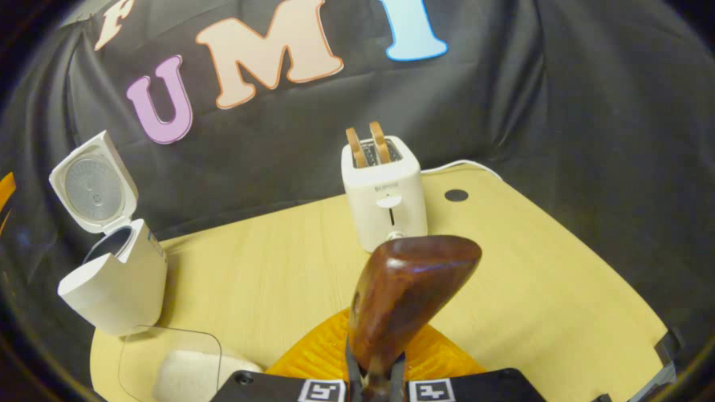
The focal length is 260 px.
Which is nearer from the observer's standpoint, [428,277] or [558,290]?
[428,277]

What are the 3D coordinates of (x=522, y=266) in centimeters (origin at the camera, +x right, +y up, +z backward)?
(27.1, -12.4, -35.3)

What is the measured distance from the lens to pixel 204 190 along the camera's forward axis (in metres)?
0.748

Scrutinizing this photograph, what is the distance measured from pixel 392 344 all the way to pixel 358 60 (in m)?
0.702

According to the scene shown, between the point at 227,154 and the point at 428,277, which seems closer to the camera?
the point at 428,277

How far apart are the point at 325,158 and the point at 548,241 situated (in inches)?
24.06

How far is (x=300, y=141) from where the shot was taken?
70.1 cm

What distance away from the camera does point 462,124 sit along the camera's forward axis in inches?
26.08

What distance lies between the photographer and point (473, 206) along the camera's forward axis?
0.520m

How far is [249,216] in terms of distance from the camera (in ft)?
2.659

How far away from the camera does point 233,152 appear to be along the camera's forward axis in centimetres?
69.9

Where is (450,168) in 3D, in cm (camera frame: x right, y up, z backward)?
(25.7, 10.2, -68.0)

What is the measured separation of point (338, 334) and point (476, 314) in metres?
0.289

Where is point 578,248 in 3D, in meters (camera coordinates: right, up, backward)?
(0.405, -0.098, -0.337)

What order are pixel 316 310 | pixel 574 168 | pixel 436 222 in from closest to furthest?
pixel 316 310
pixel 436 222
pixel 574 168

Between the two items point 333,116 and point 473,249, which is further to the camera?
point 333,116

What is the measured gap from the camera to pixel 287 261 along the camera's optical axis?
493 millimetres

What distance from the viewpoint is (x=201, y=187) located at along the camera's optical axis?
741 millimetres

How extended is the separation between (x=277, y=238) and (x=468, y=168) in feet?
1.779

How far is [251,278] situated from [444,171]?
563 mm

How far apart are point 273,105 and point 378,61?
1.026ft

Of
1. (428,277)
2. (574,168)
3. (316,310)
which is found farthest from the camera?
(574,168)

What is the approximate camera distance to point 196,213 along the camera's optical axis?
78.6 centimetres
